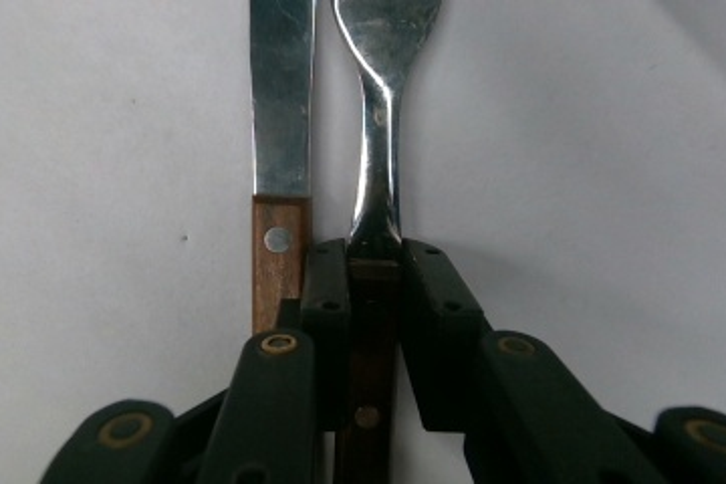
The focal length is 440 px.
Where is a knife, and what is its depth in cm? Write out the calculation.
Location: (277, 81)
Edges: (255, 166), (307, 166)
Size in pixels = 307 - 255 = 52 px
Real size ≈ 1.2 cm
Distance = focal length × real size / size in pixels = 440 × 1.2 / 52 = 10.2 cm
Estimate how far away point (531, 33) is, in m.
0.09
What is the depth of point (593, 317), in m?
0.11
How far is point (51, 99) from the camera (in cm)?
10.3
